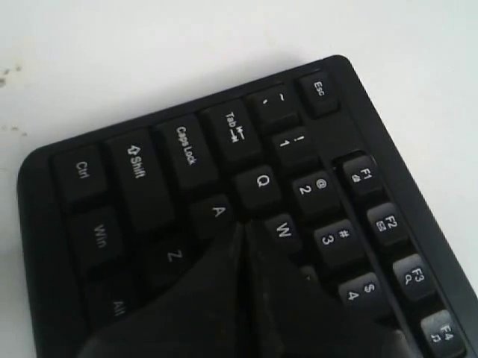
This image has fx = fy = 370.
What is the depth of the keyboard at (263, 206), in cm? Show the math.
Physical size ~ 14.7 cm
Endpoints: (19, 206), (426, 206)
Size in pixels = 426 - 19 = 407 px
Depth = focal length * physical size / size in pixels = 370 * 14.7 / 407 = 13.4 cm
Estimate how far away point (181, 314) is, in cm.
6.3
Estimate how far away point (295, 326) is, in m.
0.058
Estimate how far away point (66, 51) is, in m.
0.169
